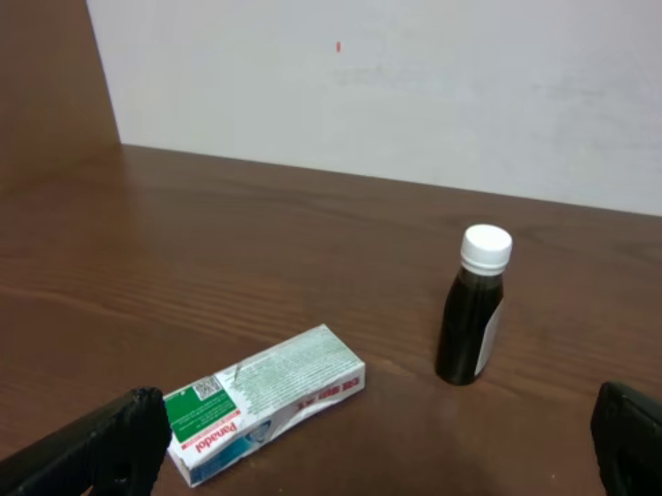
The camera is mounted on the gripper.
Operator: To center the gripper on the bottle at (472, 309), go left or right?
Robot: right
Operator: Which side would I find the white cap at (487, 239) on relative to my fingers, left or right?
Robot: right
Operator: Tell me the distance from the viewpoint to the white cap at (487, 239).
Robot: ~27.3 centimetres
